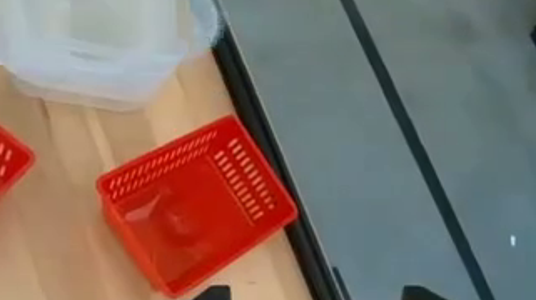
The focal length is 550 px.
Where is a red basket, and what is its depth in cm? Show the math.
Position in the image: (196, 200)
Endpoints: (125, 246), (261, 155)
Span in the image = √((261 - 125)² + (246 - 155)²) = 164 px
Real span ≈ 15.3 cm
Depth = focal length · real span / span in the image = 550 · 15.3 / 164 = 51.3 cm
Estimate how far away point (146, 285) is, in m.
0.48
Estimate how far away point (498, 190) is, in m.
2.15
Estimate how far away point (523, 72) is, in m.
2.46
